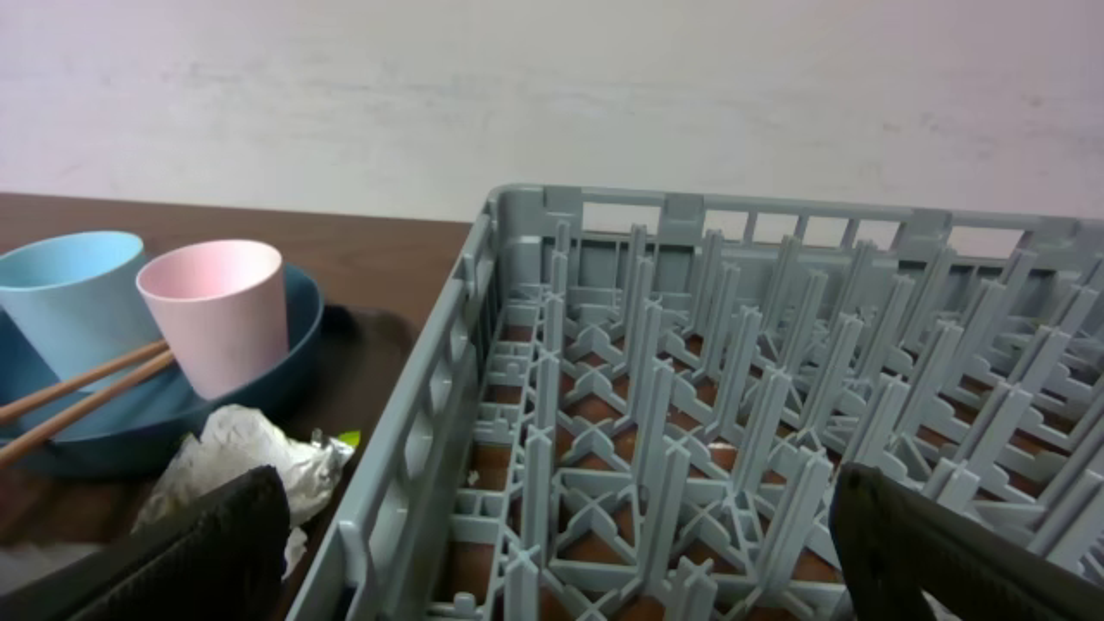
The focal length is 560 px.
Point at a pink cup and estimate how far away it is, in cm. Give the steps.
Position in the image: (232, 273)
Edges: (195, 245), (263, 373)
Apparent span = √((263 - 195)² + (373 - 245)²) = 145 px
Actual span ≈ 9.1 cm
Distance from the camera = focal length × actual span / apparent span = 560 × 9.1 / 145 = 35.1 cm
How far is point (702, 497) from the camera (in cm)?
28.2
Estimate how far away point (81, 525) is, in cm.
27.2
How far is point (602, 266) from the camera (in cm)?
43.7
